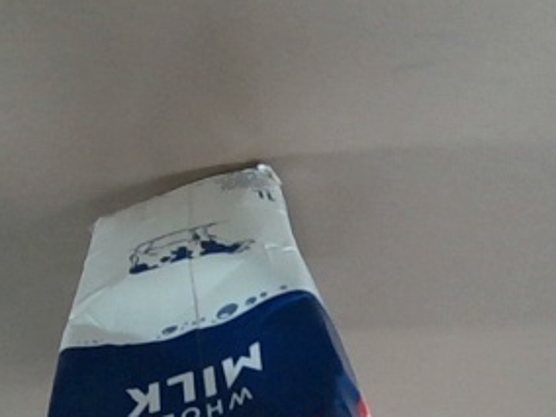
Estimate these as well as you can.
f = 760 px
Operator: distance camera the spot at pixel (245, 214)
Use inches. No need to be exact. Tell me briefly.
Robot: Along the camera's viewing axis, the spot at pixel (245, 214) is 10 inches out.
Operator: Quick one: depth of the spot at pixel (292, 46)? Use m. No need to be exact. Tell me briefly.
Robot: From where the picture was taken, the spot at pixel (292, 46) is about 0.29 meters away.
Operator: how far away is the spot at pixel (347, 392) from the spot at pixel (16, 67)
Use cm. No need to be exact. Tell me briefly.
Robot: The distance from the spot at pixel (16, 67) to the spot at pixel (347, 392) is 19 centimeters.
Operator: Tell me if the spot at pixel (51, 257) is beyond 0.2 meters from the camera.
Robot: yes
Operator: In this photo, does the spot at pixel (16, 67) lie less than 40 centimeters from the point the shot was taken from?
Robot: yes
